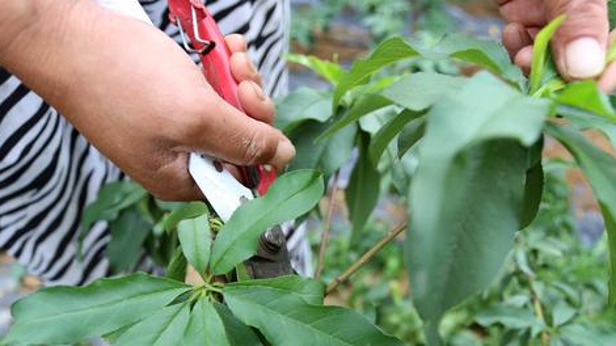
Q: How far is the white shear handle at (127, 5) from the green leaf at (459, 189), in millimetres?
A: The white shear handle at (127, 5) and the green leaf at (459, 189) are 216 mm apart.
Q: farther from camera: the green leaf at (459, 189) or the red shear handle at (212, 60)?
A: Of the two, the green leaf at (459, 189) and the red shear handle at (212, 60), the farther is the red shear handle.
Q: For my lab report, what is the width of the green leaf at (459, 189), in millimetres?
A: To grasp the green leaf at (459, 189), the gripper must open about 36 mm.
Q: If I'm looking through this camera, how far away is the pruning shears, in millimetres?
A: The pruning shears lies at roughly 465 mm from the camera.
